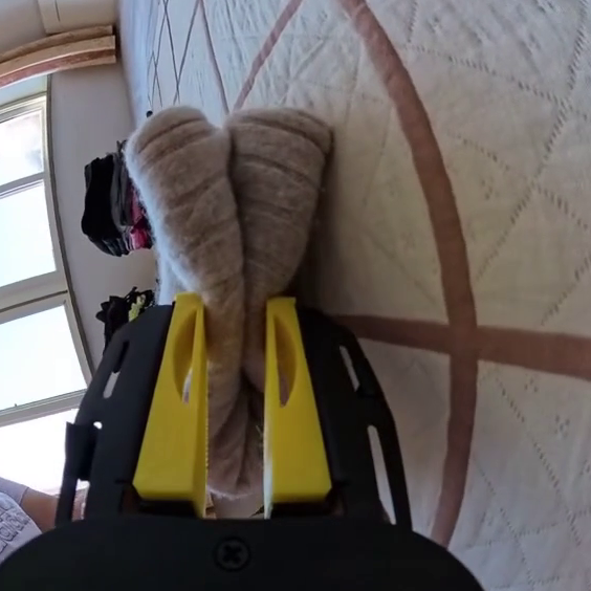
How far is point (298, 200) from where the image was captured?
0.108 metres

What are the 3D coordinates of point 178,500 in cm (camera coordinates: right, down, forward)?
(-2.5, 4.5, 5.1)

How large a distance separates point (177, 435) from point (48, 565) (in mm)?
42

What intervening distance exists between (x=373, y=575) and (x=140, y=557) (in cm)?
4.3

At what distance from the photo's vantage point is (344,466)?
6.3 centimetres

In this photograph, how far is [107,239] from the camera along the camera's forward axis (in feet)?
1.772

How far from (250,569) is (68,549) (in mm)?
35

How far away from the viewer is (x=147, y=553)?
0.034 m

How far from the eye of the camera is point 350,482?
6.0 cm

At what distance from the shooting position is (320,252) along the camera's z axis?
0.138 m

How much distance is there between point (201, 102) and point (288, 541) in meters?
0.309

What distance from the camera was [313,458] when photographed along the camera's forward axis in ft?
0.210

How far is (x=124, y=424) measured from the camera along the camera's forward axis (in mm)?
60

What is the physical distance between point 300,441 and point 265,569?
0.107 ft

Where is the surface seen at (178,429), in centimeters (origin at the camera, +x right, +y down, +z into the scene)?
(-2.8, 3.3, 6.3)

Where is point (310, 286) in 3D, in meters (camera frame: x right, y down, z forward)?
(0.008, -0.005, 0.149)

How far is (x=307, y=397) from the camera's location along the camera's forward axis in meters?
0.078
